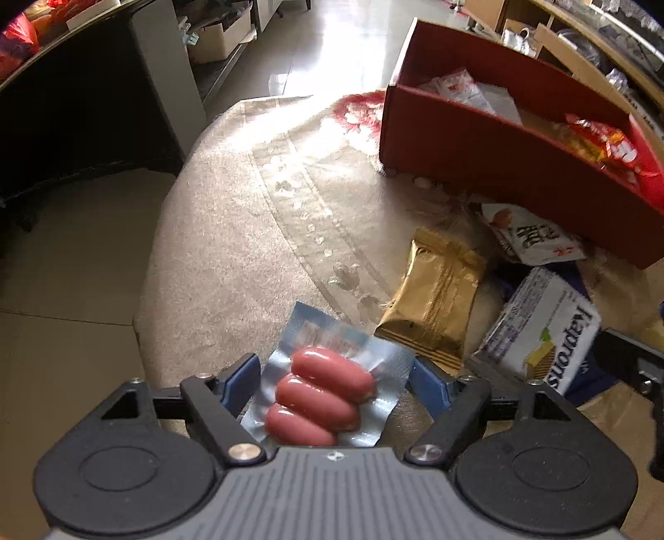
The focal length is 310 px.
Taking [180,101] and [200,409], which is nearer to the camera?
[200,409]

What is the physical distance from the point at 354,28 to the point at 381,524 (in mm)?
1400

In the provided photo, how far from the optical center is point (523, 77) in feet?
0.722

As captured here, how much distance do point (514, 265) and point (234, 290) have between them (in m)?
0.173

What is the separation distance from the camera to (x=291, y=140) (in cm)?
21.5

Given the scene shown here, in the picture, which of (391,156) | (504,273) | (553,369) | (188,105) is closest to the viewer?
(553,369)

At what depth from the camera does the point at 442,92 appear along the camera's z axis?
0.715 feet

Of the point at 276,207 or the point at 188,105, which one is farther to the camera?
the point at 188,105

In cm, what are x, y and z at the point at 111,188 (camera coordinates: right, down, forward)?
(-45.3, -20.2, 48.1)

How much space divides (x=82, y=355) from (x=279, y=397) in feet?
1.637

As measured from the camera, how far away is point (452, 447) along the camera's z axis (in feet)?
0.202

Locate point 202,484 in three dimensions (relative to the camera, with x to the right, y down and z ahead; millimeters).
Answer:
(-25, 37, 46)

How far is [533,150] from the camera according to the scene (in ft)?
0.476

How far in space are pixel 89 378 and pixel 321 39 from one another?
120.1cm

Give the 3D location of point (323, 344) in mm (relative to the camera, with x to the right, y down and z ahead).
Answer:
(-6, 27, 149)

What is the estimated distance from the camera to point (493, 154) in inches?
6.34

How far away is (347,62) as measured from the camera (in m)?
0.761

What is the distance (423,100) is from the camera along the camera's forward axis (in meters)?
0.146

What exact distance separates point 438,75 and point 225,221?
26.4cm

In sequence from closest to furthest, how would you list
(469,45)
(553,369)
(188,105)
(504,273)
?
(553,369) → (504,273) → (469,45) → (188,105)

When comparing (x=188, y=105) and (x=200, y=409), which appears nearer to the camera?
(x=200, y=409)

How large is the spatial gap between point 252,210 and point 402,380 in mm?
136

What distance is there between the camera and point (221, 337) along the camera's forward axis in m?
0.160
